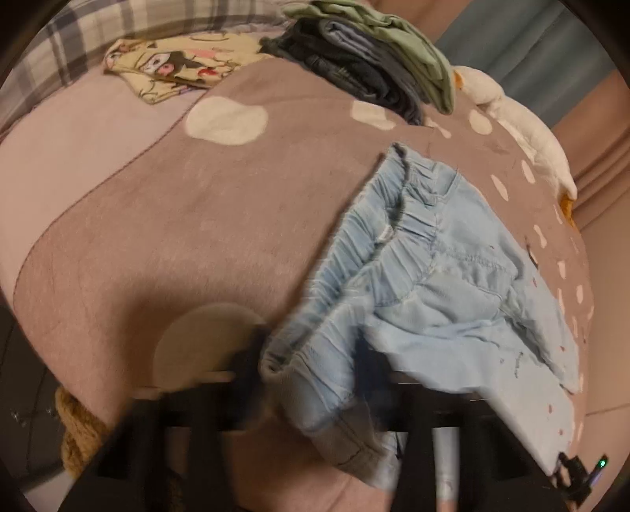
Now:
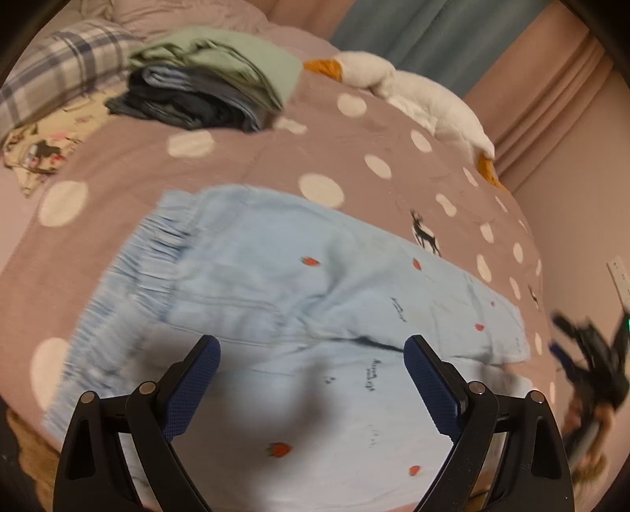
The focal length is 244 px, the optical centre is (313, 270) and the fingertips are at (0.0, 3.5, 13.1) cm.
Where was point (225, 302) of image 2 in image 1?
[474, 260]
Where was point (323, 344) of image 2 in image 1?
[501, 326]
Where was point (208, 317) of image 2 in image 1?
[462, 270]
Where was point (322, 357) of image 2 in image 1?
[499, 337]
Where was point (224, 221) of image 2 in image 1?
[448, 194]
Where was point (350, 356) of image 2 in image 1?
[511, 342]
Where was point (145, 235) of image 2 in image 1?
[399, 179]
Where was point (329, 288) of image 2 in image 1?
[518, 272]
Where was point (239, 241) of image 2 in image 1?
[453, 215]
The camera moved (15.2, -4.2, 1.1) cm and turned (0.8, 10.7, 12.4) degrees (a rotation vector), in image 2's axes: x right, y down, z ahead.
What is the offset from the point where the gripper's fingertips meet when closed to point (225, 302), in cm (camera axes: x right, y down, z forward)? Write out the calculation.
Same point in image 1: (474, 260)
Lens distortion: too large to triangulate
Depth by eye ≈ 17.5 cm
Right of the camera ≈ -6.7 cm
Down from the camera ≈ 2.5 cm
Offset = (right, down, depth) − fingertips = (-6.7, 2.5, 17.5) − (0.0, 3.5, 13.1) = (-6.7, -1.0, 4.4) cm
Is that point where the fingertips would close? no
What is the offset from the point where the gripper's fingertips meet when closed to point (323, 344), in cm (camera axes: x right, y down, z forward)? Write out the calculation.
Same point in image 1: (501, 326)
Lens distortion: too large to triangulate
Depth by eye ≈ 20.9 cm
Right of the camera ≈ 0.8 cm
Down from the camera ≈ 6.6 cm
Offset = (right, down, depth) − fingertips = (0.8, 6.6, 20.9) − (0.0, 3.5, 13.1) = (0.8, 3.1, 7.8) cm
Is that point where the fingertips would close? no
